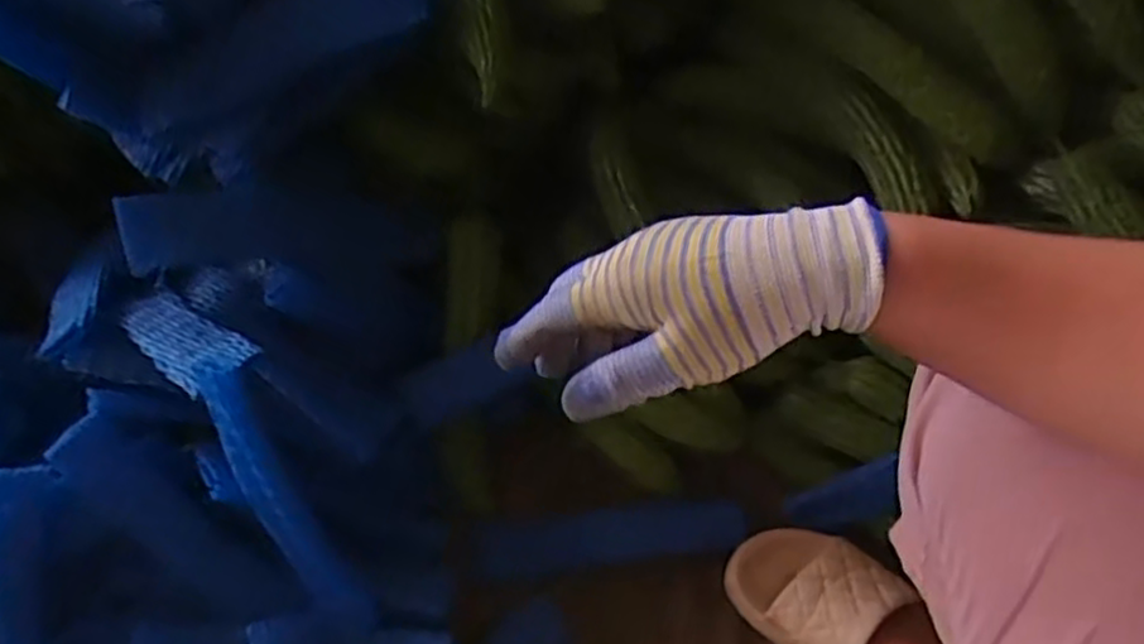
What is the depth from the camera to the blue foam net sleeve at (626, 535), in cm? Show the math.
Edges: (473, 558), (745, 518)
Actual span across the view ≈ 23.9 cm
Span in pixels = √((745 − 473)² + (558 − 518)²) = 275 px
Focal length ≈ 870 px
Depth = focal length × actual span ÷ span in pixels = 870 × 23.9 ÷ 275 = 75.6 cm
